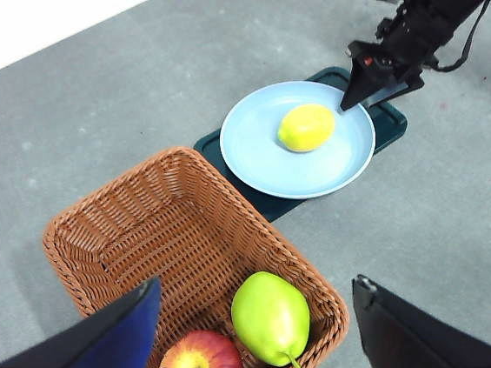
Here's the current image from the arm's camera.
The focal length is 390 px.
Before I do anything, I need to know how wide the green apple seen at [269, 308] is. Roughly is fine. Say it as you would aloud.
seven centimetres

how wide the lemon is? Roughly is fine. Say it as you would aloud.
seven centimetres

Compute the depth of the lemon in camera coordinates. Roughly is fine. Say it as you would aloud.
forty-nine centimetres

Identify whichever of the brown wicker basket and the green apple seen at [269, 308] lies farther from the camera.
the brown wicker basket

